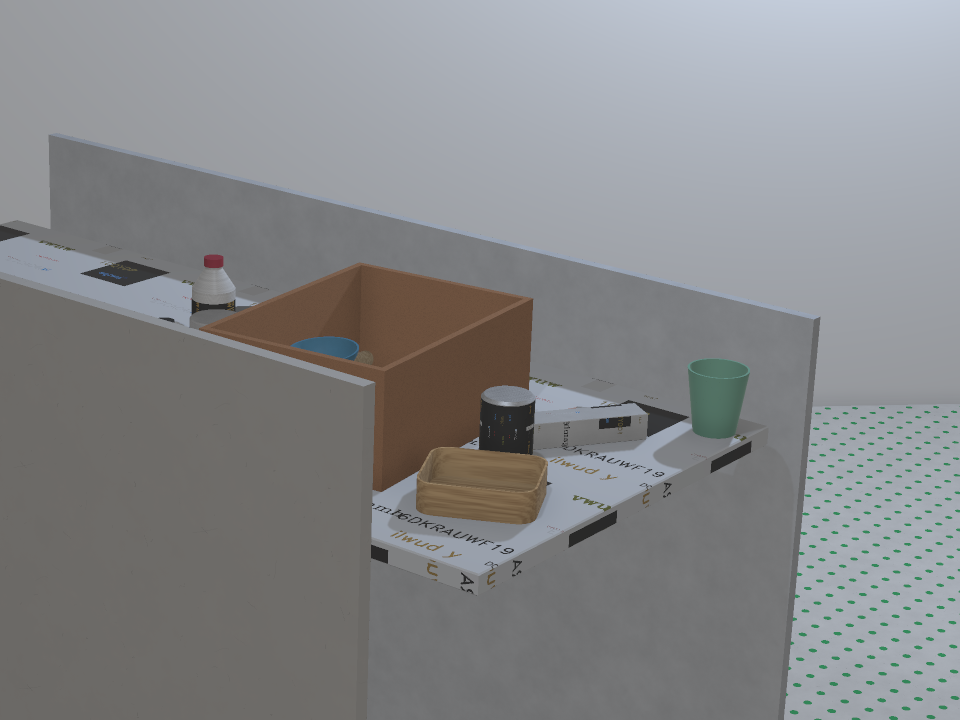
**Estimate depth: the point at (439, 322). (Unit: cm) Answer in a sentence.**
The camera sees the point at (439, 322) at a depth of 339 cm.

**What distance separates the tray at (482, 485) from the camera? (Unit: cm) Answer in a sentence.**
The distance from the camera to the tray at (482, 485) is 306 cm.

**the depth at the cup at (716, 396)? (Unit: cm) Answer in a sentence.**
The scene depth at the cup at (716, 396) is 324 cm.

**If I'm looking through this camera, how far away is the box at (589, 426)? (Unit: cm) Answer in a sentence.**
The scene depth at the box at (589, 426) is 322 cm.

**what depth is the can at (507, 420) at
(Unit: cm) Answer in a sentence.**
From where the picture was taken, the can at (507, 420) is about 307 cm away.

**Checking: how far is the point at (512, 519) from my camera right now? (Unit: cm) Answer in a sentence.**
The point at (512, 519) sits 295 cm from the camera.

**Is the point at (902, 692) or is the point at (578, 706) the farther one from the camera? Answer in a sentence.**
Looking at the point at (902, 692) and the point at (578, 706), the one further back is the point at (902, 692).

